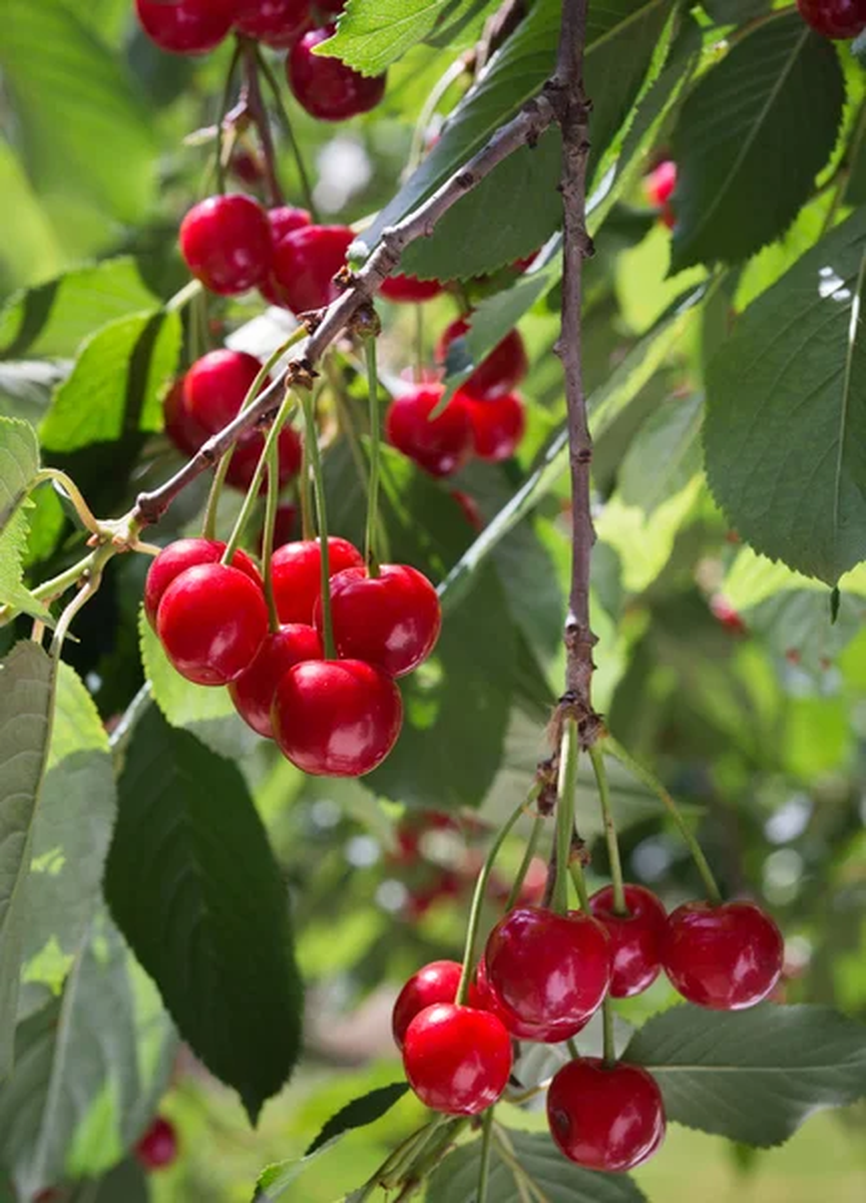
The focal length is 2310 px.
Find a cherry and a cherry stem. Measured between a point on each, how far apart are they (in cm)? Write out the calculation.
Cherry: pixel (550, 965), depth ≈ 38.2 cm
Cherry stem: pixel (319, 522), depth ≈ 37.8 cm
Gap across the image ≈ 8.2 cm
Depth gap = 38.2 - 37.8 = 0.4 cm
Straight-line distance = √(gap across the image² + depth gap²) = √(8.2² + 0.4²) = 8.2 cm
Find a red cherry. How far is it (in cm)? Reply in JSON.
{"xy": [337, 716], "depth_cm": 37.8}
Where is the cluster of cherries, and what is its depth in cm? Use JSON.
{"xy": [566, 995], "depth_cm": 38.4}
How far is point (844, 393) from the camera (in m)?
0.437
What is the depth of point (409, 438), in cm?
53.7
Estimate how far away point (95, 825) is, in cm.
44.6
